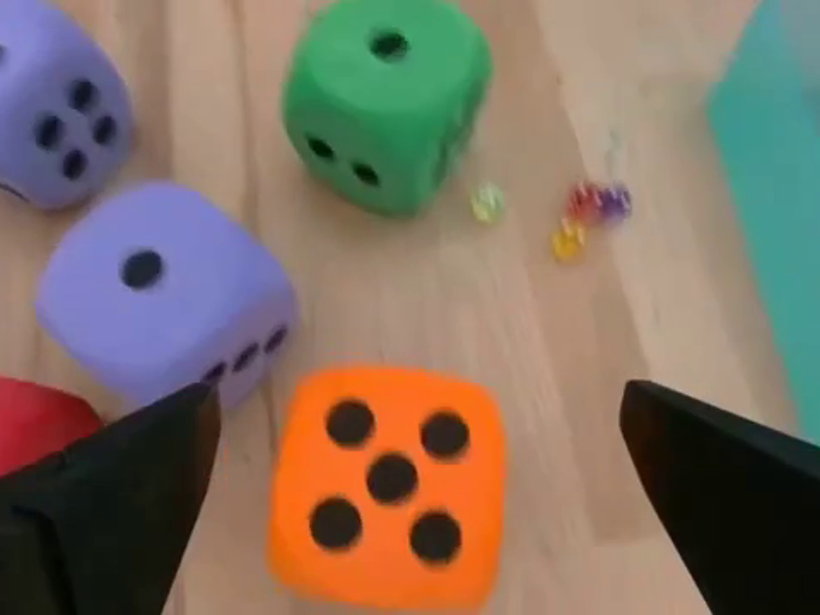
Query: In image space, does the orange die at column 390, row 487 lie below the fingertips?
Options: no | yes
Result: yes
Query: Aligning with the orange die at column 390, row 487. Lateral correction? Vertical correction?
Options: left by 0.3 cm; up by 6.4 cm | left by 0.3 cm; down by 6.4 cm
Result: left by 0.3 cm; down by 6.4 cm
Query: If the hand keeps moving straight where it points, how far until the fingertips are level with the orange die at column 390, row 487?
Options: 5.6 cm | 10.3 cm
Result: 5.6 cm
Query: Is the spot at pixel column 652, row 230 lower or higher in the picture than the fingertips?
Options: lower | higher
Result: higher
